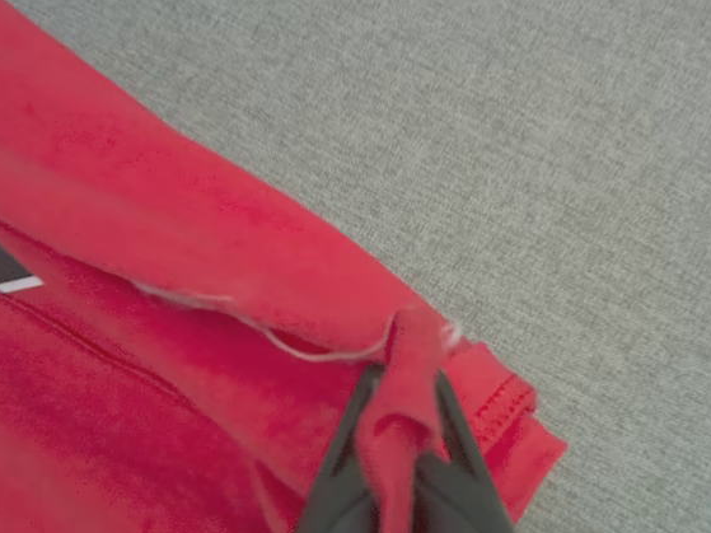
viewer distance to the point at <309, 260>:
166 mm
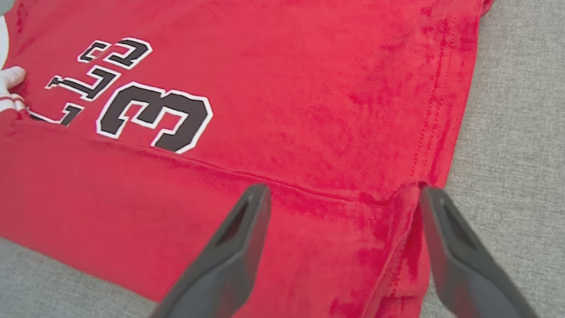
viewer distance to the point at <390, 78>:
206 mm
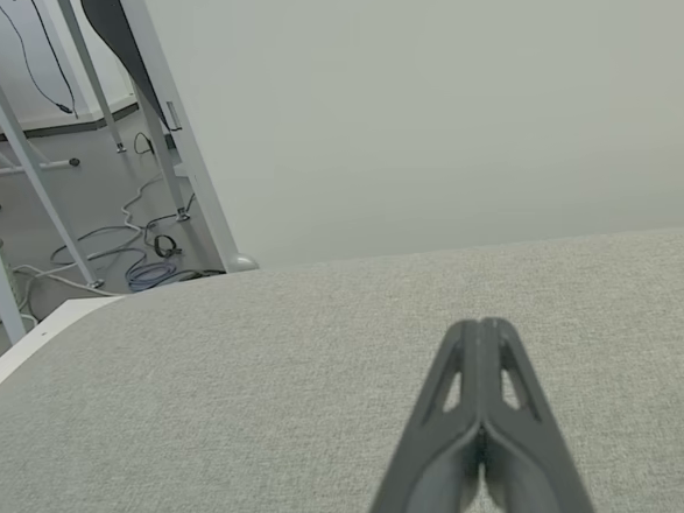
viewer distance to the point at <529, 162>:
660 mm
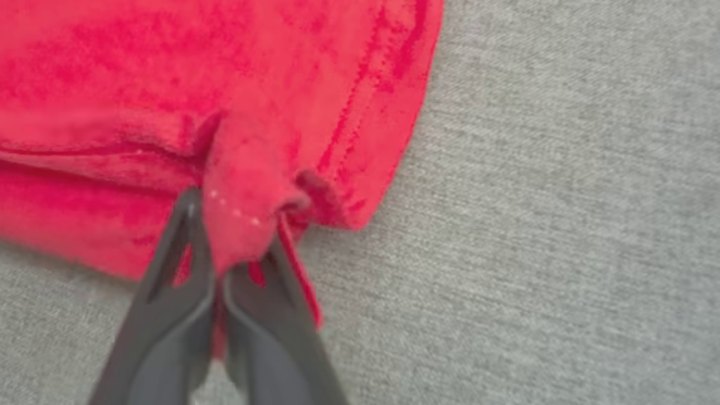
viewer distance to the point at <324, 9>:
173 mm
